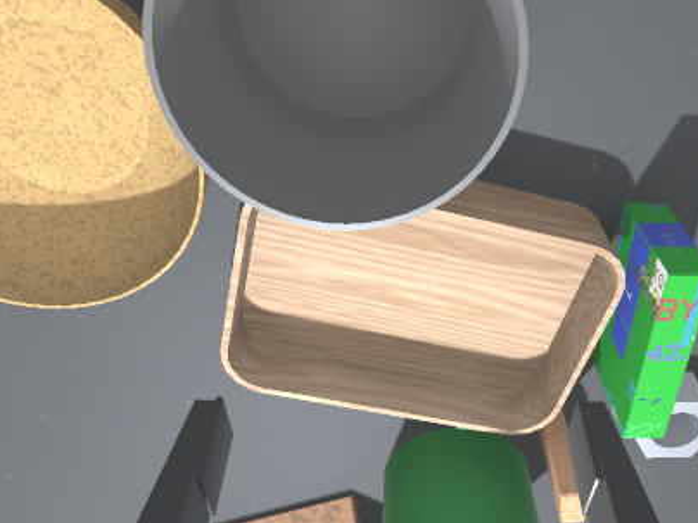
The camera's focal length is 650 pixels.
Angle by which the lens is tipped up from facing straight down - 34°
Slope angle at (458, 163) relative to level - 88°
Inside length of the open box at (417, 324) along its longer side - 0.142 m
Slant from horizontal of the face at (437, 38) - 0°
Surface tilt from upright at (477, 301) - 90°
